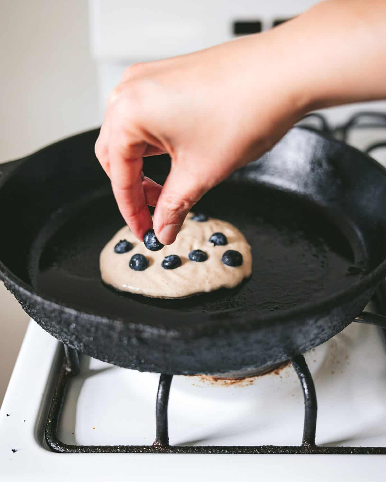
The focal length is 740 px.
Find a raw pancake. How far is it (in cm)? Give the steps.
Location: (188, 268)
Edge pixels: (101, 272), (250, 253)
Apparent size = √((250 - 101)² + (272 - 253)²) = 150 px
True size ≈ 10.0 cm
Distance from the camera = focal length × true size / apparent size = 740 × 10.0 / 150 = 49.3 cm
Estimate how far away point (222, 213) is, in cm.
56.6
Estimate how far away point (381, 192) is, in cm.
52.3
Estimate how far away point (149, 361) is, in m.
0.390
